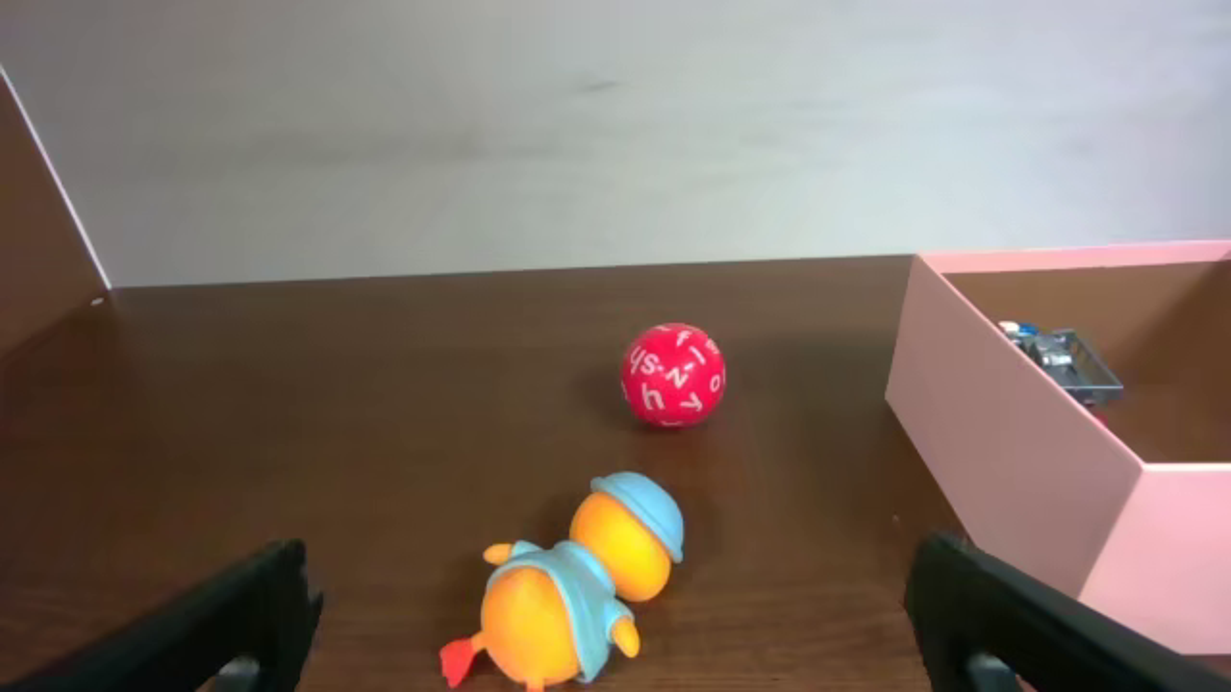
Q: Does the red ball fit in 40 millimeters of space side to side? (Y/N)
A: N
Q: If you stretched a string from the red ball seen at column 672, row 375 straight to the blue hat seen at column 645, row 508, how long would it be? Report lengths in mm.
A: approximately 107 millimeters
Q: Would you say the blue hat or the red ball is farther from the camera?
A: the red ball
